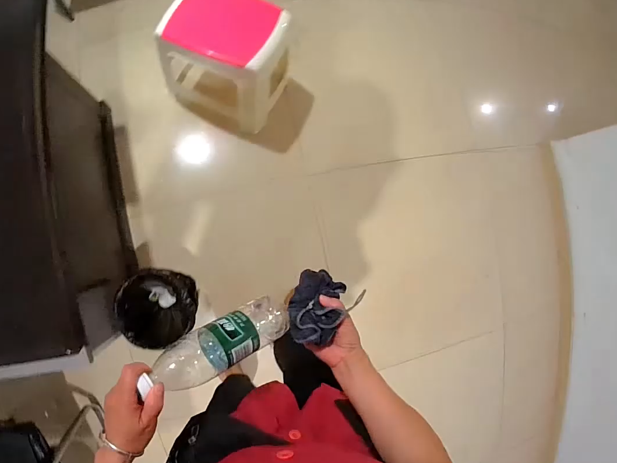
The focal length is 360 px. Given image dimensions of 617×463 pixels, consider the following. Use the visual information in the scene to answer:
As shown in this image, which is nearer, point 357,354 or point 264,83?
point 357,354

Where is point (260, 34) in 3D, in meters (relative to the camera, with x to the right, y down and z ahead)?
(-0.108, -0.516, 0.829)

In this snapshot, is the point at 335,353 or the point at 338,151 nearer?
the point at 335,353

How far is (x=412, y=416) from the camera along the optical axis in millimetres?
415

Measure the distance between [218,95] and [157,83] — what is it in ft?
0.810

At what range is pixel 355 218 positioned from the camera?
1.340 m

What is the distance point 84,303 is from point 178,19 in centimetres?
83.9

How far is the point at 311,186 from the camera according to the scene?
51.86 inches

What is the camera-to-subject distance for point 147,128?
1186mm

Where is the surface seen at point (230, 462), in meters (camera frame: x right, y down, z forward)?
(-0.082, 0.259, 0.336)

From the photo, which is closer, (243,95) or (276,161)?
(243,95)

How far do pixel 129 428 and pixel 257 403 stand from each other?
0.883ft

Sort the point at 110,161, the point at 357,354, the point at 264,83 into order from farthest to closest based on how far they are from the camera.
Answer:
the point at 110,161
the point at 264,83
the point at 357,354

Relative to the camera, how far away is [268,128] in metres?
1.259

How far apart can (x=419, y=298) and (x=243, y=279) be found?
681 mm

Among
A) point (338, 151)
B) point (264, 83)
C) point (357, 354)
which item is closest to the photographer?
point (357, 354)

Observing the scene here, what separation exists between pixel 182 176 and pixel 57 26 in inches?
39.74

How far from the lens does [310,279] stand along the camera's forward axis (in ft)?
1.605

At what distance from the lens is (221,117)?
3.974ft

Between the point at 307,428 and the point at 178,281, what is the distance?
0.688 metres

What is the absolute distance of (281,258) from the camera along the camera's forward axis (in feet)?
4.281

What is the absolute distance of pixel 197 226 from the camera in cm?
126.6

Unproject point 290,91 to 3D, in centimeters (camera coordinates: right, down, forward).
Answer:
(-5.4, -51.5, 124.9)
